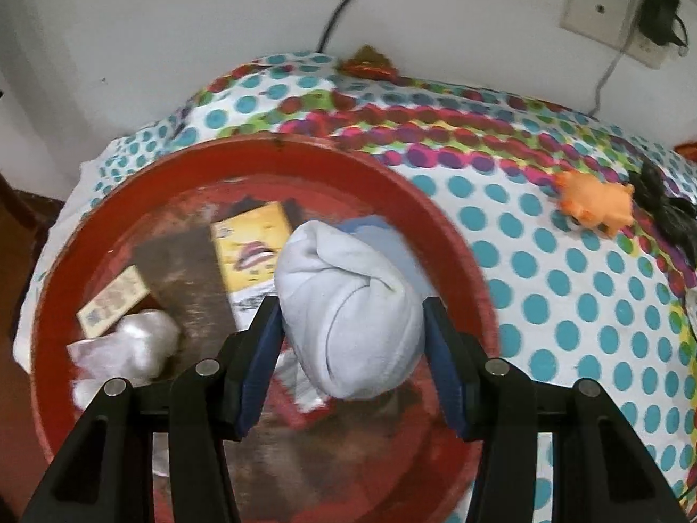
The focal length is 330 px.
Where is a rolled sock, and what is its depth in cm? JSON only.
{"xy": [349, 312], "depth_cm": 9.7}
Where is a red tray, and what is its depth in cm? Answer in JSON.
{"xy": [440, 227], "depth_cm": 20.2}
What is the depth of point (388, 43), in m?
0.358
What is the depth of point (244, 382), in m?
0.070
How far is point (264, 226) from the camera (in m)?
0.211
